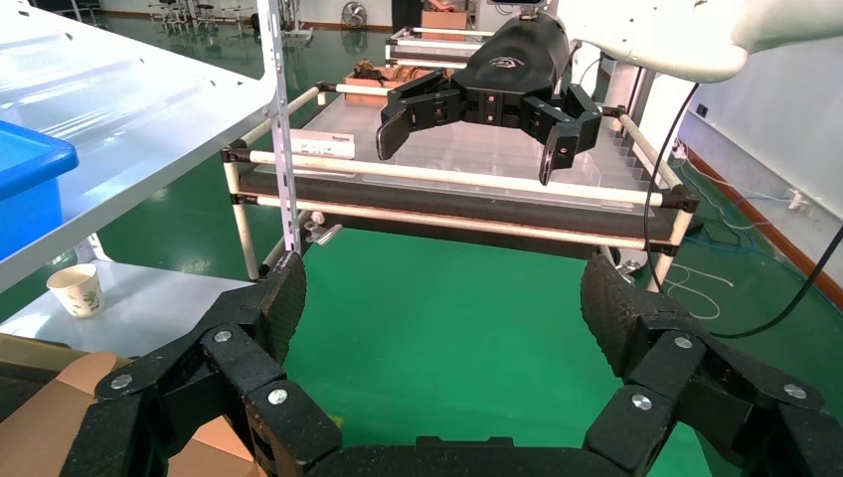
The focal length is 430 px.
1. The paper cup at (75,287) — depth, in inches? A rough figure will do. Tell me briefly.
The camera is separated from the paper cup at (75,287) by 28in.
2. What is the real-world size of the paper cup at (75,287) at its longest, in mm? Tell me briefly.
Physically, the paper cup at (75,287) is about 90mm in length.
